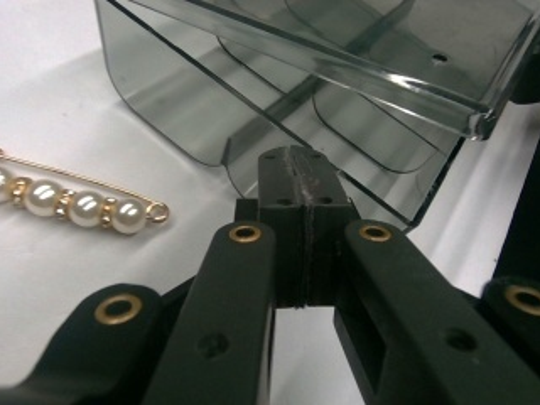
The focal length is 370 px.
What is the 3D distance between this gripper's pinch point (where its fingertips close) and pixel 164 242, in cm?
4.8

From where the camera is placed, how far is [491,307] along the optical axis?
0.191 feet

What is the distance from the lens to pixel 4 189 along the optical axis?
0.367ft

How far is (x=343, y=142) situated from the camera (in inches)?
6.70

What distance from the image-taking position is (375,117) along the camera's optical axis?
186 millimetres

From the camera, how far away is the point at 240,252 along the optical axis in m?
0.070

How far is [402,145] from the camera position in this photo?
0.180m

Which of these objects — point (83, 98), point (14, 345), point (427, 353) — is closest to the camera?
point (427, 353)

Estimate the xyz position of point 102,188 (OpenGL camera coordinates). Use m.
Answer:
(-0.059, 0.005, -0.129)

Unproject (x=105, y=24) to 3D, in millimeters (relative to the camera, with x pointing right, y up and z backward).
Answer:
(-55, 60, -122)

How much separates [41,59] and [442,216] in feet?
0.611

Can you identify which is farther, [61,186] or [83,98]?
[83,98]

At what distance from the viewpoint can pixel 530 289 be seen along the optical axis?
0.062 meters

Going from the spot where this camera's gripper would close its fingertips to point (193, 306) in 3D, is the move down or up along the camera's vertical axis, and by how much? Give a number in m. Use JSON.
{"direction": "down", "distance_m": 0.021}

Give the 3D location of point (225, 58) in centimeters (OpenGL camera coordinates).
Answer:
(-2.2, 7.1, -18.0)

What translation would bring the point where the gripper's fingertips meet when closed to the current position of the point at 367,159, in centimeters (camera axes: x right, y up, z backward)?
(4.0, 1.5, -6.1)

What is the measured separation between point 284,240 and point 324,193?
0.049ft

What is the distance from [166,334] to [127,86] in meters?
0.110

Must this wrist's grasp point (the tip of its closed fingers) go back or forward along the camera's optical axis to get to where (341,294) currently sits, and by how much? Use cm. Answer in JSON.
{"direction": "back", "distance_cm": 2.5}

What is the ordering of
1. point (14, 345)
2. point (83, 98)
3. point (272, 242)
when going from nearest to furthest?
point (272, 242)
point (14, 345)
point (83, 98)

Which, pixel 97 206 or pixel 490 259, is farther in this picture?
pixel 490 259

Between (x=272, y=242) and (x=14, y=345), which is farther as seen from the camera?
(x=14, y=345)

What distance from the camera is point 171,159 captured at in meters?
0.143

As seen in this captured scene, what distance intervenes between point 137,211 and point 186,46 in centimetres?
9.9

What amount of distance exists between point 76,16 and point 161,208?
0.111 m

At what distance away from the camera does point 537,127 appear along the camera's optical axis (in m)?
0.227

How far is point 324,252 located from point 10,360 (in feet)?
0.289
